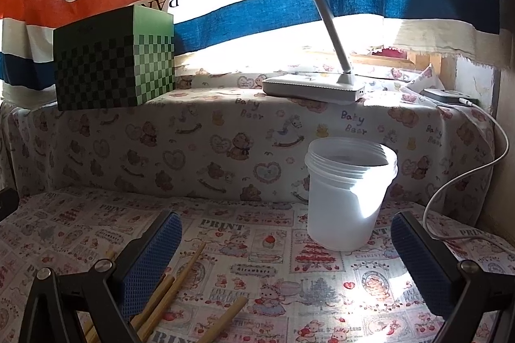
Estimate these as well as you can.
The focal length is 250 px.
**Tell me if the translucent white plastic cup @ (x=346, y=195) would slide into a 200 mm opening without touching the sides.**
Yes

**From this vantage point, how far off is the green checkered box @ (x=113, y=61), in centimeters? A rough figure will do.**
25 cm

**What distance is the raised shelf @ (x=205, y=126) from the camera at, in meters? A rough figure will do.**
0.31 m

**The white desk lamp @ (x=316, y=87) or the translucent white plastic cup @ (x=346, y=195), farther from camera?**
The white desk lamp

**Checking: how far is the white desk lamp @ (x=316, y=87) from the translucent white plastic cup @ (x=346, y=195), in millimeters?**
138 mm

